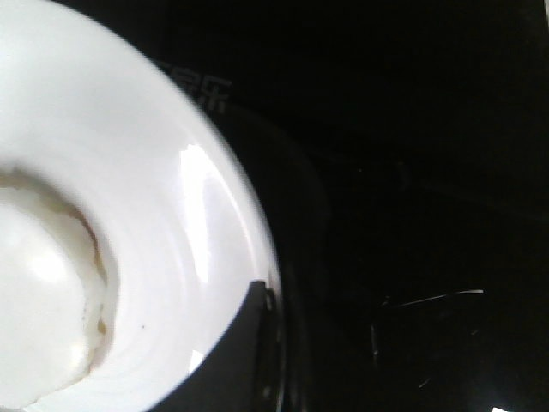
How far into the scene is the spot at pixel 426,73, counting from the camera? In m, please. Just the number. 0.170
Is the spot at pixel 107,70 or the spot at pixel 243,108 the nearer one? spot at pixel 107,70
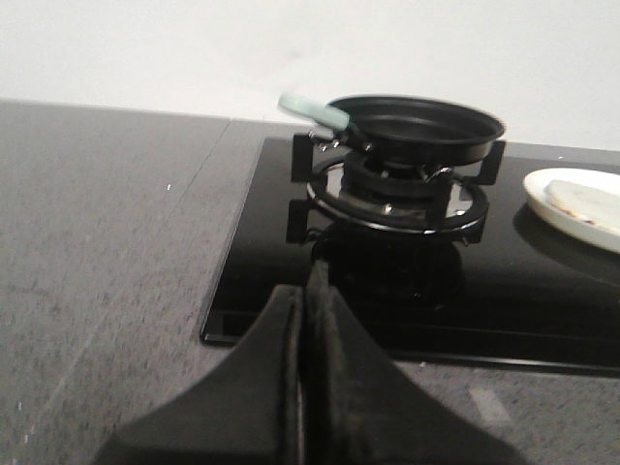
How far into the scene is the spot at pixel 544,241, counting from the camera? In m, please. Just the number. 0.424
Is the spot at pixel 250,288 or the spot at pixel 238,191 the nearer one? spot at pixel 250,288
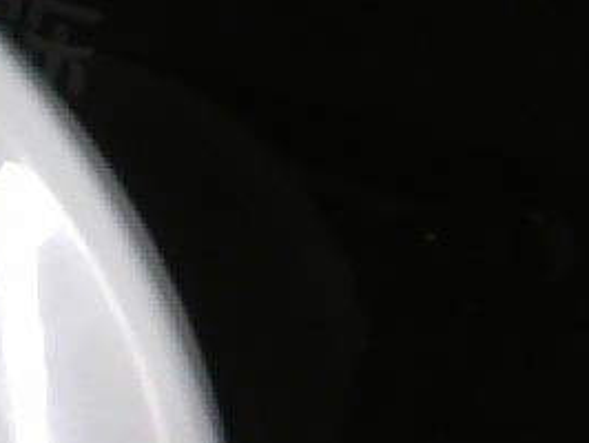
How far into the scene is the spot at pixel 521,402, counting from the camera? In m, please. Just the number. 0.179
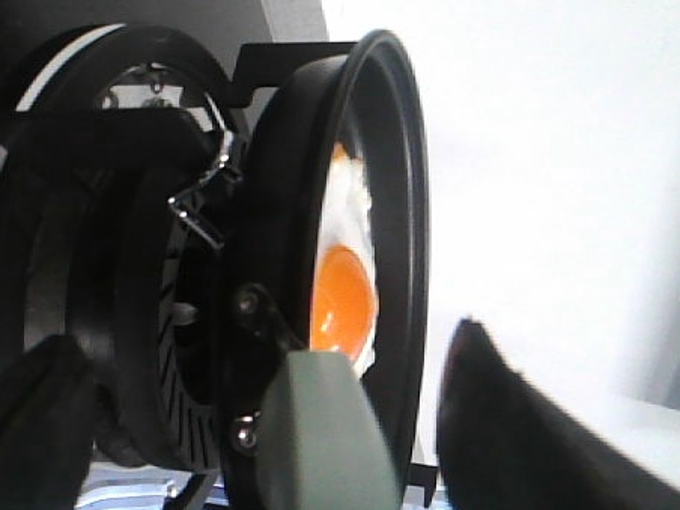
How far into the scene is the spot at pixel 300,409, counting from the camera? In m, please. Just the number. 0.095
